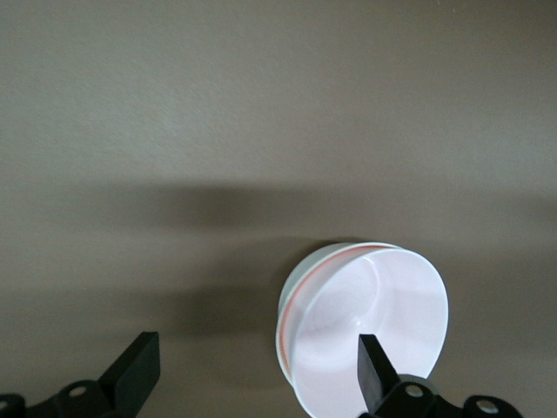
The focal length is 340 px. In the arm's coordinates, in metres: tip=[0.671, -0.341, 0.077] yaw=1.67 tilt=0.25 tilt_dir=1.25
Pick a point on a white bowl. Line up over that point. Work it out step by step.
White bowl: at (349, 291)
Where the gripper would land: (241, 280)
Gap right in the image ≈ 0.080 m
Gap up in the image ≈ -0.015 m
Image right, in the arm's axes = (cos(yaw), sin(yaw)) = (cos(1.67), sin(1.67)) = (-0.099, 0.995)
Image up, in the arm's axes = (-sin(yaw), cos(yaw)) = (-0.995, -0.099)
Move = gap right × image right + gap up × image up = 0.080 × (-0.099, 0.995) + (-0.015) × (-0.995, -0.099) = (0.007, 0.081) m
Target = tip + move = (0.671, -0.341) + (0.007, 0.081) = (0.678, -0.260) m
Distance to move = √(0.007² + 0.081²) = 0.081 m
Lined up to begin with (within 0.02 m)? 0.081 ≥ 0.02, so no
